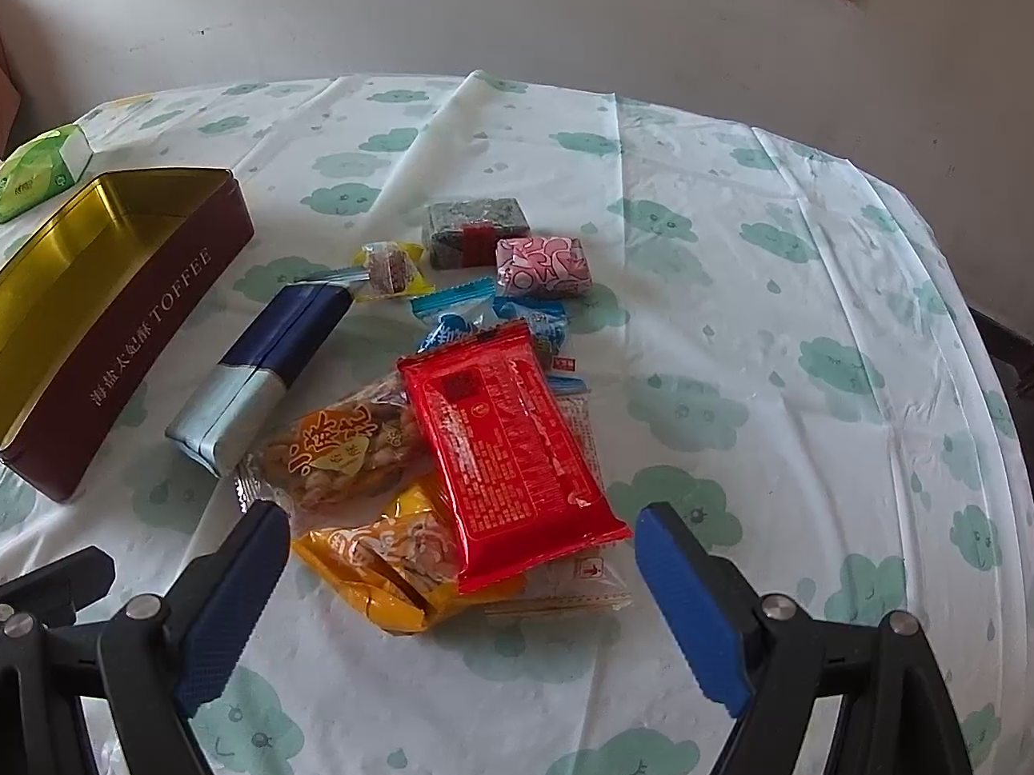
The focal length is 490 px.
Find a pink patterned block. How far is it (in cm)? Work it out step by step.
Location: (541, 267)
Edges: (497, 266), (588, 266)
Span in the image = 588 - 497 = 91 px
Actual span: about 5.0 cm
Depth = focal length * actual span / span in the image = 490 * 5.0 / 91 = 26.9 cm
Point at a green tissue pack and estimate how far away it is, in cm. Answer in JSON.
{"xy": [57, 173], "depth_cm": 39.7}
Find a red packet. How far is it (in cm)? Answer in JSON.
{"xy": [528, 501], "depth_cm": 16.6}
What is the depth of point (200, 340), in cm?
26.2
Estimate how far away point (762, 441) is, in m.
0.21
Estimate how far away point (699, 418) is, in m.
0.22
